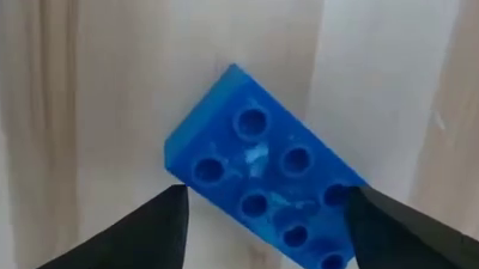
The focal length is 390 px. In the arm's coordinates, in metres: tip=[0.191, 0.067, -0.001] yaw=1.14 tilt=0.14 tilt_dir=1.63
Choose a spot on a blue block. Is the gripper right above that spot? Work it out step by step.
Blue block: at (267, 203)
Spot straight below the gripper: (269, 201)
Error right in the picture: about -0.001 m
Error up in the picture: about 0.000 m
Picture right, in the arm's axes = (cos(yaw), sin(yaw)) = (cos(1.14), sin(1.14)) = (0.418, 0.909)
Picture up, in the arm's axes = (-sin(yaw), cos(yaw)) = (-0.909, 0.418)
Move = error right * picture right + error up * picture up = -0.001 * (0.418, 0.909) + 0.000 * (-0.909, 0.418) = (0.000, -0.001) m
Goal = tip + move = (0.191, 0.067) + (0.000, -0.001) = (0.191, 0.066) m
Length of the move = sqrt(0.000^2 + (-0.001)^2) = 0.001 m
Lined up (within 0.02 m)? 0.001 < 0.02, so yes
